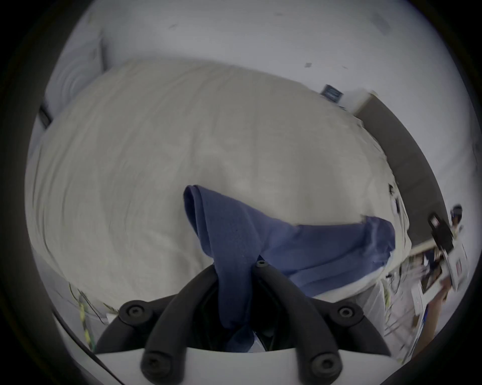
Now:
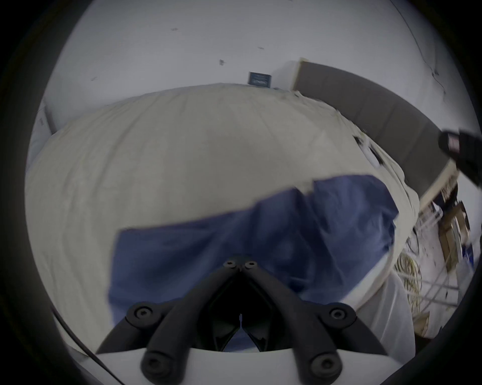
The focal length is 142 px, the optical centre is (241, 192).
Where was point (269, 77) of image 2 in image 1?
[341, 94]
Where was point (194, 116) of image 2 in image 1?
[305, 132]
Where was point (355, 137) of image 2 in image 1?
[389, 185]
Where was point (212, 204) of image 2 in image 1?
[329, 216]
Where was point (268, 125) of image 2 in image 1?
[347, 162]
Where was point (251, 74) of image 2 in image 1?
[327, 86]
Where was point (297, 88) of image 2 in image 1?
[360, 116]
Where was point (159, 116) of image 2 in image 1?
[275, 116]
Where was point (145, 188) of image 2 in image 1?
[297, 195]
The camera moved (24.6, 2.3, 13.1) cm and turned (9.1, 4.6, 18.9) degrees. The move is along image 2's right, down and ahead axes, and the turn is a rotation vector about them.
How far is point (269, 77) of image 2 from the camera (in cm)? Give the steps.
Same point in image 1: (341, 94)
Lens distortion: too large to triangulate
Depth ~ 86.5 cm
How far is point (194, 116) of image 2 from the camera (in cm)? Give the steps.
Same point in image 1: (305, 132)
Lens distortion: too large to triangulate
Depth ~ 34.6 cm
